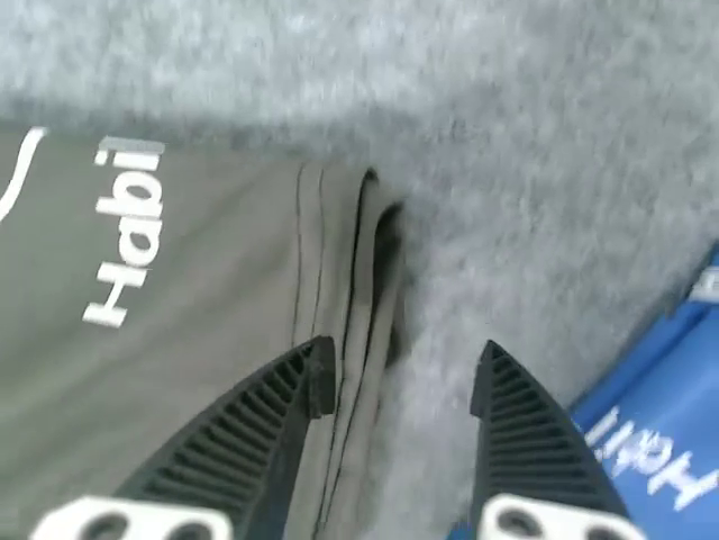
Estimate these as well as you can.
How far does the spot at (499,299) lie from the point of view of this shot?
Answer:
about 18.1 centimetres
Which is the more faraway one, the spot at (378,340) or the spot at (556,460)?
Answer:
the spot at (378,340)
Guess how far the blue shirt located at (640,438) is from the lens.
Answer:
about 17.6 centimetres
Looking at this photo, what's the depth of the spot at (189,154)?
Answer:
about 16.5 centimetres
Distance of the spot at (556,460) relative to the blue shirt located at (640,438)?
Answer:
about 10.8 centimetres
what depth is the spot at (327,212) at
Answer:
about 16.9 centimetres
please estimate depth for the spot at (290,28)
Answer:
about 15.9 centimetres
How far away does the spot at (255,498) sit from the point where this was shot?
Answer:
about 8.1 centimetres
